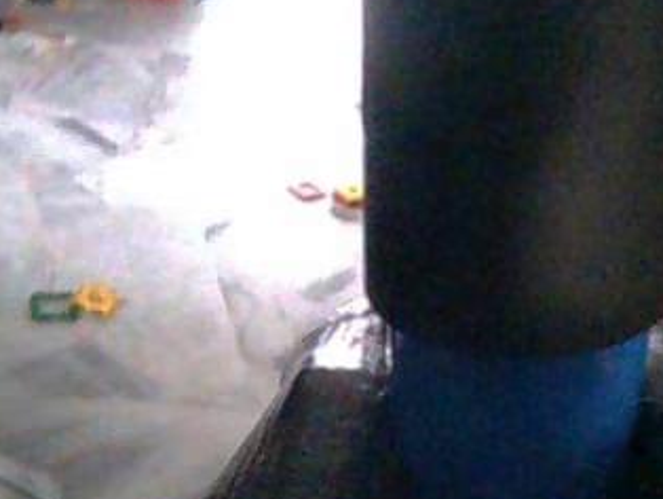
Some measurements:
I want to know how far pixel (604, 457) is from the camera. 0.067 metres
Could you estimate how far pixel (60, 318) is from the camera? 1.418 metres
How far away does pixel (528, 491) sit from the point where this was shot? 0.067 metres
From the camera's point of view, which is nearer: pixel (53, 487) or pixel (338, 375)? pixel (338, 375)
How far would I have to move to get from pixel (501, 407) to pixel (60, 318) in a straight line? 1.428 metres
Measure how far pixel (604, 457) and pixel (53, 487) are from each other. 1.152 metres
